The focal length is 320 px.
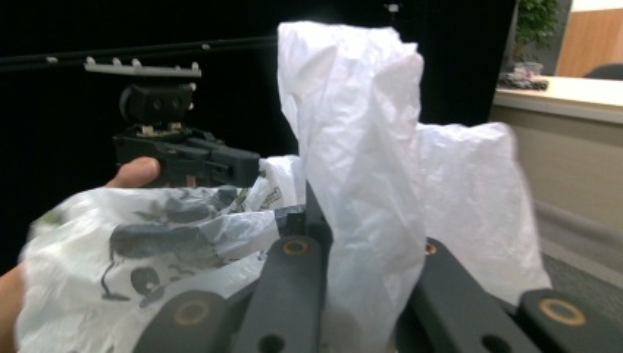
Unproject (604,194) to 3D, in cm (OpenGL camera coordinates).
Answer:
(128.2, -8.2, -138.5)

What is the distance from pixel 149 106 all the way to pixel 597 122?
5.708 feet

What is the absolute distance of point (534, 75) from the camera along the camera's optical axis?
6.393 ft

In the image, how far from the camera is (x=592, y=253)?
1630mm

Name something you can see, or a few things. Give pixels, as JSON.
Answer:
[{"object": "bag", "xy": [368, 147]}]

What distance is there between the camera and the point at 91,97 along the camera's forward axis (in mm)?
1079

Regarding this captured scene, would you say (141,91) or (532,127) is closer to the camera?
(141,91)

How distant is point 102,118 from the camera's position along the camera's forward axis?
1.110 metres

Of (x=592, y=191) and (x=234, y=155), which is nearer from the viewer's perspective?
(x=234, y=155)

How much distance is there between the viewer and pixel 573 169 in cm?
146.9

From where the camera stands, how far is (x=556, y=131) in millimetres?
1501

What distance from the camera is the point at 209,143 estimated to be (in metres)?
0.276

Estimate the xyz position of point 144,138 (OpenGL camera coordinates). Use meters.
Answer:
(-0.136, 0.030, -0.261)

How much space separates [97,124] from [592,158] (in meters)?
2.006

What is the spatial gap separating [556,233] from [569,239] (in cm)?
6.8

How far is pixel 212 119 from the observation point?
4.258 feet

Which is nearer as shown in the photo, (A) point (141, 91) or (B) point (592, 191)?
(A) point (141, 91)

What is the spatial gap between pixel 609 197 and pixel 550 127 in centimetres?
38.7
